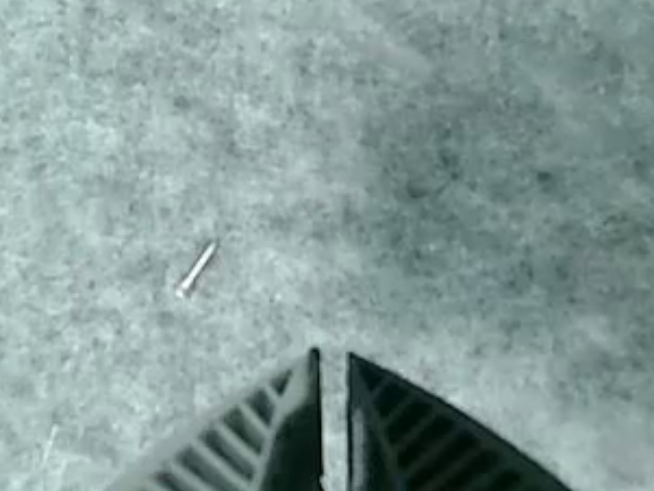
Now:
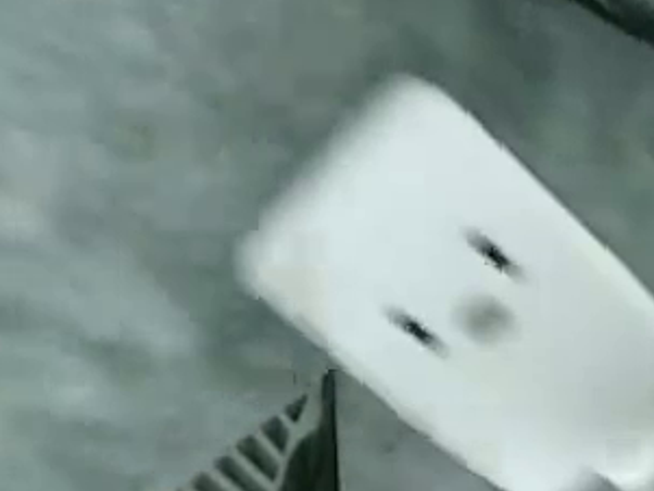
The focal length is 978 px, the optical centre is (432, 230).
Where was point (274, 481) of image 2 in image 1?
on the gripper
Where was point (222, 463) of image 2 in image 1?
on the gripper
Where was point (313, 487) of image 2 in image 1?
on the gripper
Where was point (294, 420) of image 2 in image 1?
on the gripper
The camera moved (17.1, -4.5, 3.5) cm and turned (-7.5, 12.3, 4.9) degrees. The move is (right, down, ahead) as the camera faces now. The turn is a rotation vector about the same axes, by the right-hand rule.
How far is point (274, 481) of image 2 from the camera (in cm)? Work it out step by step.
Match in image 1: it moves with the camera, so can't triangulate
Depth by eye ≈ 9.9 cm
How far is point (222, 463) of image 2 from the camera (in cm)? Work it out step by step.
Match in image 1: it moves with the camera, so can't triangulate
Depth by eye ≈ 10.1 cm
